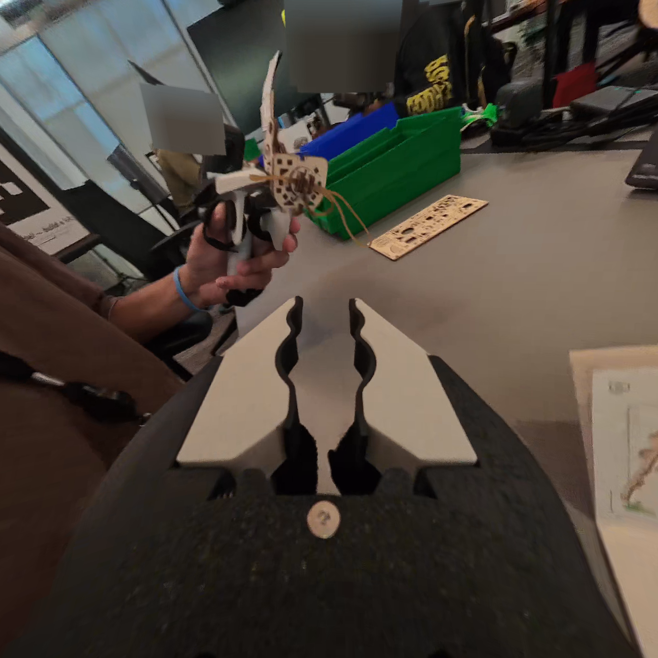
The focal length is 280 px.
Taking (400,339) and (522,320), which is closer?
(400,339)

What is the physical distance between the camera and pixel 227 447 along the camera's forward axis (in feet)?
0.216

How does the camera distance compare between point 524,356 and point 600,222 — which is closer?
point 524,356

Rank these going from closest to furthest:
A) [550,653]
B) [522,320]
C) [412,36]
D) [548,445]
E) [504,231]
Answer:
[550,653] < [548,445] < [522,320] < [504,231] < [412,36]

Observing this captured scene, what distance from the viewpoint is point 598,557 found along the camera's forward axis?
0.134 metres

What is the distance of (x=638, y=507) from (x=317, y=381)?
23.2cm

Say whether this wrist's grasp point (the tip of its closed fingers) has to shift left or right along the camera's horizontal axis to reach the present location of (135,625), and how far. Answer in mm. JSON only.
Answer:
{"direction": "left", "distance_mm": 26}

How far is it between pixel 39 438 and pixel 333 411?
221 mm

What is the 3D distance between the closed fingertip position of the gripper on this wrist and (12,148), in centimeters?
75.4

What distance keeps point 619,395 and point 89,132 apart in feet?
19.105

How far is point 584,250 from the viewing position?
27.2cm

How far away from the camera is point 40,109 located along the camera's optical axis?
3.618 m

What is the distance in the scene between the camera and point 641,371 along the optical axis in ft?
0.369

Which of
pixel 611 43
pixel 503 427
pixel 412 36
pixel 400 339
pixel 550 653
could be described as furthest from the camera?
pixel 611 43

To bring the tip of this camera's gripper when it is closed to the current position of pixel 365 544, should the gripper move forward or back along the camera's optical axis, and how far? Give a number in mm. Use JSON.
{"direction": "back", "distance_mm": 106}

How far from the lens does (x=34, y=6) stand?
2767mm

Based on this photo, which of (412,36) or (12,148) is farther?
(412,36)

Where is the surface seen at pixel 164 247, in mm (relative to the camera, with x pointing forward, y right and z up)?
(1035, -617, 305)

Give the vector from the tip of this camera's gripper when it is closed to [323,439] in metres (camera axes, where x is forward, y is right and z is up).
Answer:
(0.092, -0.004, -0.113)

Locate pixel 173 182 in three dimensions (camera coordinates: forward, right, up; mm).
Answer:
(1911, -1076, 1014)

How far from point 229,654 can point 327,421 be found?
22.4 cm

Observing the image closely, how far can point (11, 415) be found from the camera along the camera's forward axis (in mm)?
192

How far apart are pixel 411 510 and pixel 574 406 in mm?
199

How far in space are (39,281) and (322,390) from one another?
29.4 centimetres

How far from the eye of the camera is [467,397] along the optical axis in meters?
0.079

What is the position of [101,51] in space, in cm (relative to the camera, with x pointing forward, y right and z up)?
(352.8, -291.1, 355.0)

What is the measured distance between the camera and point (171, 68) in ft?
12.452
